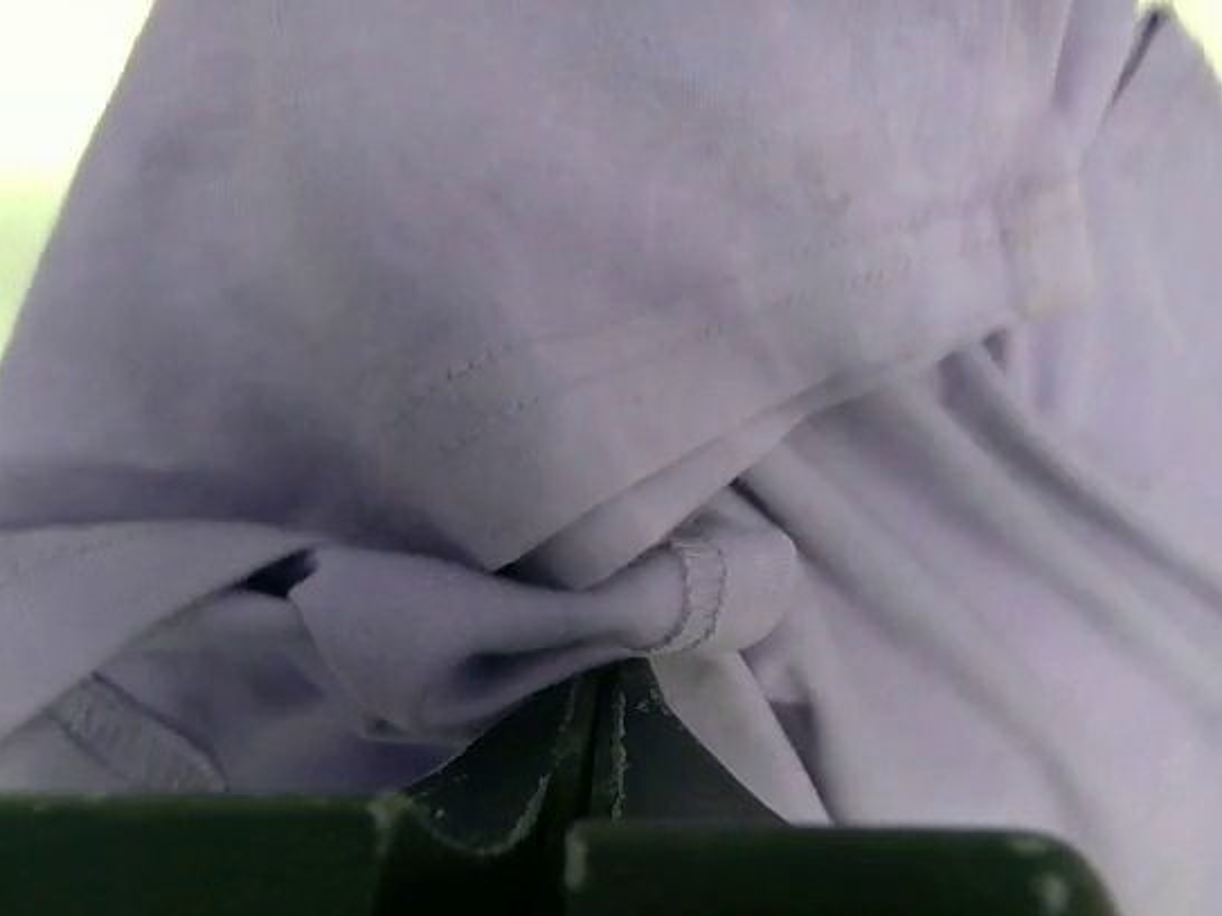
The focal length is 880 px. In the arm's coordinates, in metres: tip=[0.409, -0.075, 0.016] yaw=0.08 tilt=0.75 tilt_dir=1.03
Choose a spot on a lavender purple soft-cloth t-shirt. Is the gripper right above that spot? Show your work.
Lavender purple soft-cloth t-shirt: at (863, 365)
Going straight down, the gripper lands at: (607, 650)
Error right in the image ≈ 0.046 m
Error up in the image ≈ 0.046 m
Image right, in the arm's axes = (cos(yaw), sin(yaw)) = (cos(0.08), sin(0.08)) = (0.997, 0.080)
Image up, in the arm's axes = (-sin(yaw), cos(yaw)) = (-0.080, 0.997)
Move = error right · image right + error up · image up = 0.046 · (0.997, 0.080) + 0.046 · (-0.080, 0.997) = (0.042, 0.050) m
Target = tip + move = (0.409, -0.075) + (0.042, 0.050) = (0.451, -0.025) m
Distance to move = √(0.042² + 0.050²) = 0.065 m
Lined up (within 0.02 m)? 0.065 ≥ 0.02, so no
